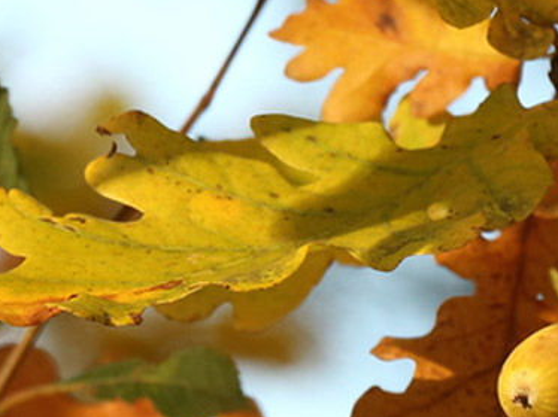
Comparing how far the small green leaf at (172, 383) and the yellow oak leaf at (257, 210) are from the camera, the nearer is the yellow oak leaf.
